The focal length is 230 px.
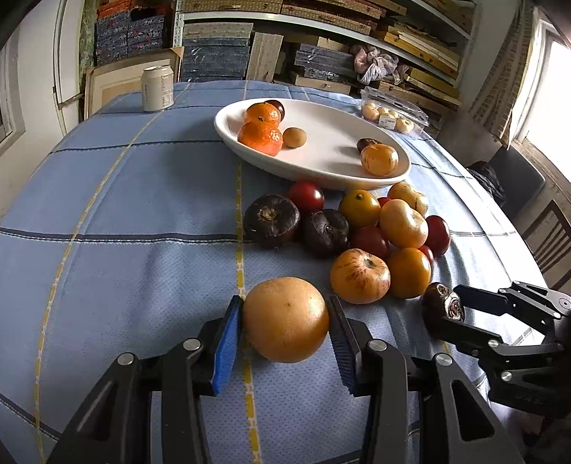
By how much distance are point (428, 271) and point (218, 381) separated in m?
0.154

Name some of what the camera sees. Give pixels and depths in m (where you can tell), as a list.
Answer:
- dark plum (278,107)
- small tan fruit (294,137): 0.259 m
- round yellow-orange fruit (286,319): 0.100 m
- pale yellow fruit (379,160): 0.236 m

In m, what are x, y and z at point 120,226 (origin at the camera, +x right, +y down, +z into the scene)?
(-0.141, -0.007, 0.161)

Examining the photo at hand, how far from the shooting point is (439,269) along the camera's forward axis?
188mm

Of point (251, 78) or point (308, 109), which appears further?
point (251, 78)

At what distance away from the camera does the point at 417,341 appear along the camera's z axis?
0.441 ft

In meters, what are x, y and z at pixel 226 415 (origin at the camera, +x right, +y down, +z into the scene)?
(-0.032, 0.097, 0.090)

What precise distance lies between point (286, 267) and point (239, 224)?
54mm

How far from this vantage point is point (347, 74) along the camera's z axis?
1.145 metres

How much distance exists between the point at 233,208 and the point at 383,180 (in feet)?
0.456

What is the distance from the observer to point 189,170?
0.226 m

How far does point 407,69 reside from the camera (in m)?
1.052

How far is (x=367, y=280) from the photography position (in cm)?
13.4

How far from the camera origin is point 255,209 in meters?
0.170

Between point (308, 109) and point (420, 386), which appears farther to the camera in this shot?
point (308, 109)

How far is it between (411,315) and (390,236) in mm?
64

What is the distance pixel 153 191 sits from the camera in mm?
196

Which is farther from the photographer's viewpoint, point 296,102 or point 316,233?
point 296,102
